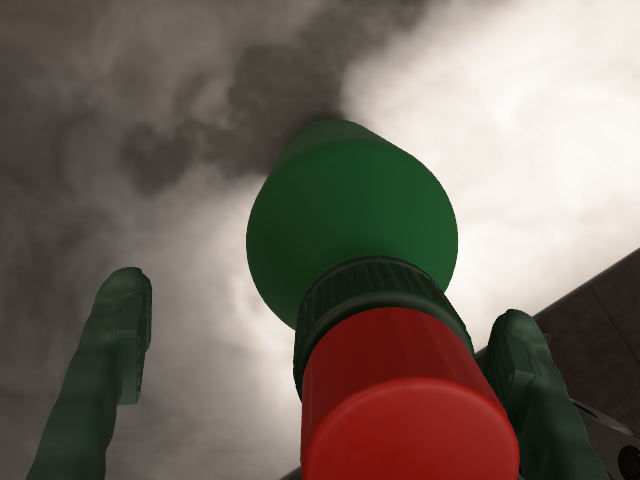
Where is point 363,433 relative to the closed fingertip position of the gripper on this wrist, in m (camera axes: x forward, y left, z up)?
(-0.118, -0.005, 0.009)

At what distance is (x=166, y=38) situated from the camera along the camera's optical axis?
0.806 ft

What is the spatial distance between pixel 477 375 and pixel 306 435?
0.025 meters

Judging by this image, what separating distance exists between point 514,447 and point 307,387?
0.029 metres

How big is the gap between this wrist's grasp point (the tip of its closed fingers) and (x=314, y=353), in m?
0.102

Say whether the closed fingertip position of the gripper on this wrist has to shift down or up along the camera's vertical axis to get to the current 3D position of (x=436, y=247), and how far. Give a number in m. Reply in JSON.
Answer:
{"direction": "up", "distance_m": 0.031}

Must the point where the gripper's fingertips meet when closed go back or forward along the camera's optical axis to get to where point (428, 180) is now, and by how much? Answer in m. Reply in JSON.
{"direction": "back", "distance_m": 0.042}

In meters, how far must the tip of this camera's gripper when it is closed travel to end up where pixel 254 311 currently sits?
0.129

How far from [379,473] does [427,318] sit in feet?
0.079

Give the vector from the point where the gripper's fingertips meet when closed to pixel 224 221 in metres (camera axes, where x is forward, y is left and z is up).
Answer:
(0.103, 0.059, 0.044)

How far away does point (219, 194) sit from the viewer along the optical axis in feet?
0.891

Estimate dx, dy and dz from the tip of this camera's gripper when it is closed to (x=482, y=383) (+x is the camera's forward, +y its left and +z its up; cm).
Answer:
(-11.3, -2.1, 1.3)

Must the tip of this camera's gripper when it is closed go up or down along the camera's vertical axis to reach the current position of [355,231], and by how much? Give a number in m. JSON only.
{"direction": "up", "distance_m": 0.035}

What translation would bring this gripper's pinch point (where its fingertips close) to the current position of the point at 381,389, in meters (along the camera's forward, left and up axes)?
(-0.119, -0.007, 0.015)

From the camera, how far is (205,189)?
0.887ft

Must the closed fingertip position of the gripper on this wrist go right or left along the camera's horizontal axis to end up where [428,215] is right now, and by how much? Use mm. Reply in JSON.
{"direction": "right", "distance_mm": 28}

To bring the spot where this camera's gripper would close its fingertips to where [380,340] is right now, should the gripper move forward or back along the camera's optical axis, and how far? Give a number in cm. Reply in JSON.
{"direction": "back", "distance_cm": 11.0}

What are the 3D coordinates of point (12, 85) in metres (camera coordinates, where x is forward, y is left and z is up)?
(0.251, 0.169, 0.085)

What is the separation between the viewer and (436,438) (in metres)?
0.056

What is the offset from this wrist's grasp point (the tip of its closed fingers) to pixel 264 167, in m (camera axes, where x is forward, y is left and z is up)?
(0.093, 0.033, 0.075)
